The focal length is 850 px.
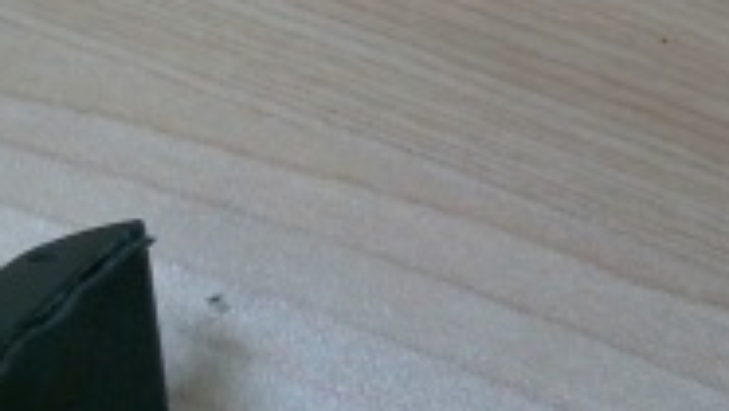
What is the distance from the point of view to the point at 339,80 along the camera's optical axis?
116mm

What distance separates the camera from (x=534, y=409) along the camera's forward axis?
0.304 feet

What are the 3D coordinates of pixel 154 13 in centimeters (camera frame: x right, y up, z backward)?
(-2.9, 2.7, -12.6)

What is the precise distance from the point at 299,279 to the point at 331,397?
1.5 centimetres

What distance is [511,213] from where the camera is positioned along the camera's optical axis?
104 mm

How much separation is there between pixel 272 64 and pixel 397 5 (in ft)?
0.064

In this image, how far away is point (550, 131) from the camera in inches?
4.28

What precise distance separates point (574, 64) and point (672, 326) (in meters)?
0.039

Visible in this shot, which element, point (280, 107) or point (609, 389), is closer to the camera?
point (609, 389)

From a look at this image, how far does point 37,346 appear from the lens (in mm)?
69

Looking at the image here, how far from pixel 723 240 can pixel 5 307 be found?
7.7 cm

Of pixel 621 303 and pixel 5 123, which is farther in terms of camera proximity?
pixel 5 123

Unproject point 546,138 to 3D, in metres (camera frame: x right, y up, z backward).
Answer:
(0.024, 0.009, -0.108)

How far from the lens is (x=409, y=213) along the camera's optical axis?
10.6 cm

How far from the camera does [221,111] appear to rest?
0.116 m

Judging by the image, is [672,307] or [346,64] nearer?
[672,307]

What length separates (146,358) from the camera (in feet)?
0.278

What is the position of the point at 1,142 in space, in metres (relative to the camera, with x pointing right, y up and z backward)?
(-0.046, 0.008, -0.118)

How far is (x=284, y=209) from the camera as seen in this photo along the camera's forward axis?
0.108m

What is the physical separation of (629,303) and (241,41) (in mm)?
64

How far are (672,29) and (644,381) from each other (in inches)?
1.99
